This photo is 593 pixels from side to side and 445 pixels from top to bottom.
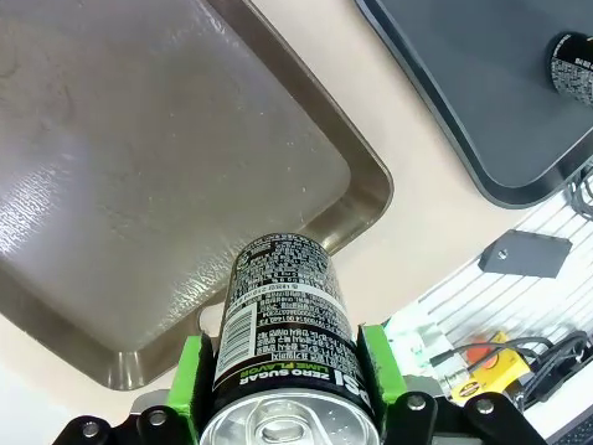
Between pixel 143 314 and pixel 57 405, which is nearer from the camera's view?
pixel 143 314

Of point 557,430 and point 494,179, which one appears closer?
point 494,179

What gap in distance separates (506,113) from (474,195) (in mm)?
69

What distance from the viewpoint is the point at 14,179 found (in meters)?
0.268

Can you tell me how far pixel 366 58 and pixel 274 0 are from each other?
0.068 metres

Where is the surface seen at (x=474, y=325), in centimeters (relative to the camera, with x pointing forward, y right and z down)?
(62.5, 26.7, 15.3)

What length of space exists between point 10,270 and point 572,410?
3.282 feet

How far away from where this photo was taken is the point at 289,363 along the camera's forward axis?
11.2 centimetres

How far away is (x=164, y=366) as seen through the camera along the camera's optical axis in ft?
1.140

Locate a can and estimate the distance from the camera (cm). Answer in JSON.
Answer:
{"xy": [280, 342], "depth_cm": 12.0}

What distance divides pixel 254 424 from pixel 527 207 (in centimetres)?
31.1

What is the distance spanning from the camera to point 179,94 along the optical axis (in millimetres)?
260

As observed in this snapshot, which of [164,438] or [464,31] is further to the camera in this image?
[464,31]

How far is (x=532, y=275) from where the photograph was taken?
1.919 feet

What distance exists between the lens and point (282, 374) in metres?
0.108

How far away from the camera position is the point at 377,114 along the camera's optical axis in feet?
0.951

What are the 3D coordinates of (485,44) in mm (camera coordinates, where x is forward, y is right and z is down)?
(274, 131, -121)

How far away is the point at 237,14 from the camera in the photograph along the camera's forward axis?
0.785 ft
